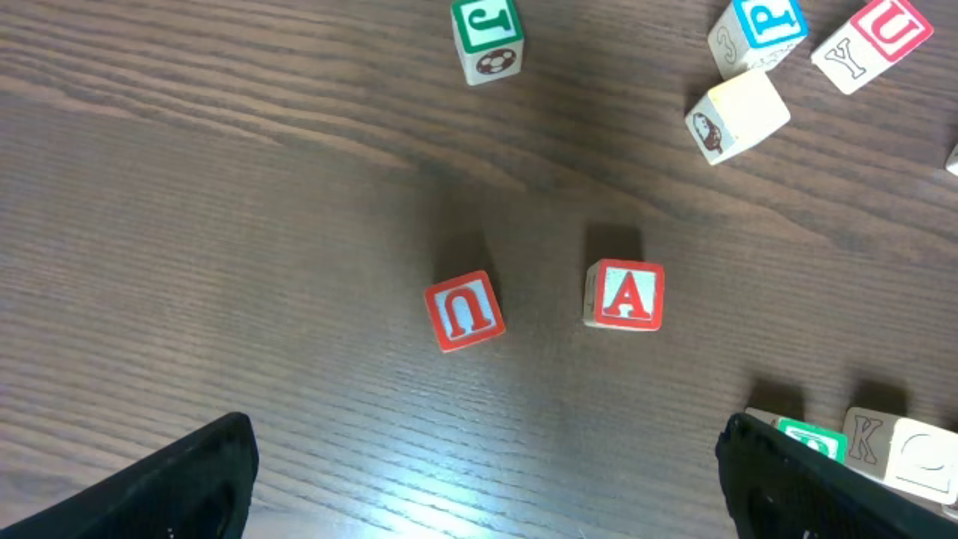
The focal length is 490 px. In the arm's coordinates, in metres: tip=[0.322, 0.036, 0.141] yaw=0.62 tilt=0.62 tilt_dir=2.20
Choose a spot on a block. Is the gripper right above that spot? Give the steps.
Block: pixel (460, 298)
Where the gripper would land: (482, 386)
Gap right in the image ~ -0.010 m
Gap up in the image ~ 0.040 m
Image right, in the arm's axes = (cos(yaw), sin(yaw)) = (cos(0.62), sin(0.62)) = (0.814, 0.581)
Image up, in the arm's axes = (-sin(yaw), cos(yaw)) = (-0.581, 0.814)
Move = gap right * image right + gap up * image up = -0.010 * (0.814, 0.581) + 0.040 * (-0.581, 0.814) = (-0.031, 0.027) m
New position = tip + move = (0.322, 0.036) + (-0.031, 0.027) = (0.291, 0.063) m
Distance to move = sqrt((-0.031)**2 + 0.027**2) = 0.041 m
Lined up (within 0.02 m)? 0.041 >= 0.02, so no
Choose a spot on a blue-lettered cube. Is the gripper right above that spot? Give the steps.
Blue-lettered cube: pixel (759, 29)
Where the gripper would land: (482, 386)
Gap right in the image ~ 0.133 m
Gap up in the image ~ 0.171 m
Image right, in the arm's axes = (cos(yaw), sin(yaw)) = (cos(0.62), sin(0.62)) = (0.814, 0.581)
Image up, in the arm's axes = (-sin(yaw), cos(yaw)) = (-0.581, 0.814)
Move = gap right * image right + gap up * image up = 0.133 * (0.814, 0.581) + 0.171 * (-0.581, 0.814) = (0.009, 0.216) m
New position = tip + move = (0.322, 0.036) + (0.009, 0.216) = (0.331, 0.252) m
Distance to move = sqrt(0.009**2 + 0.216**2) = 0.216 m
Lined up (within 0.02 m)? 0.216 >= 0.02, so no
